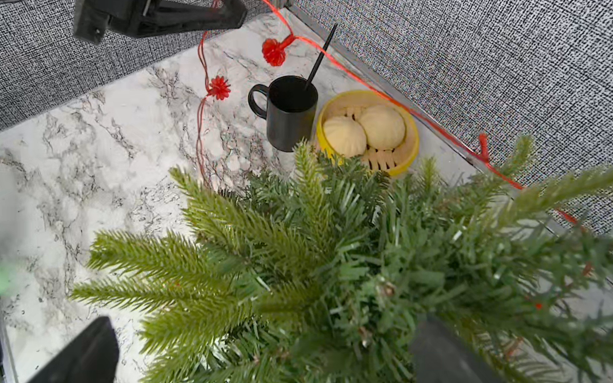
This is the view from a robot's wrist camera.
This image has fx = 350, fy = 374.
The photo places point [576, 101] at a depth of 50 cm.
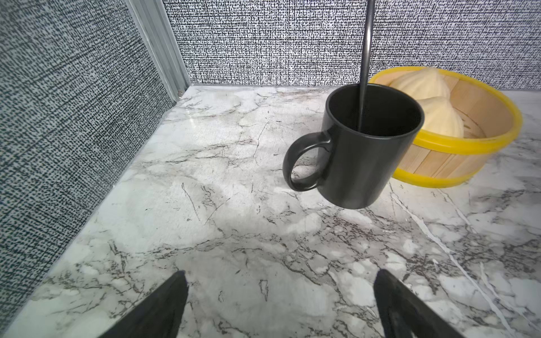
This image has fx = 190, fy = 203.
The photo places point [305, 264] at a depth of 18 cm.
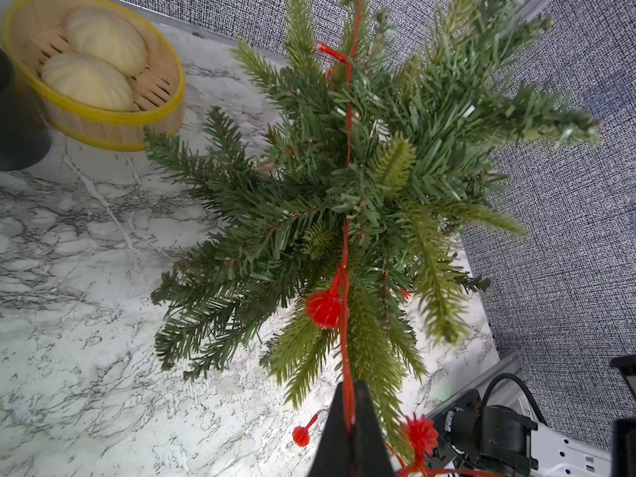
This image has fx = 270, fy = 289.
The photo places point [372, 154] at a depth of 15 cm.
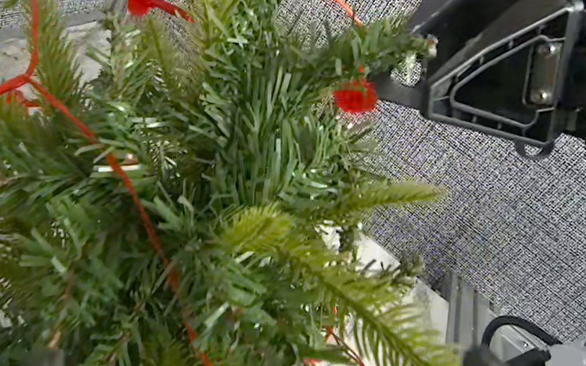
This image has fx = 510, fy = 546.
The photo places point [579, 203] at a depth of 76 cm.
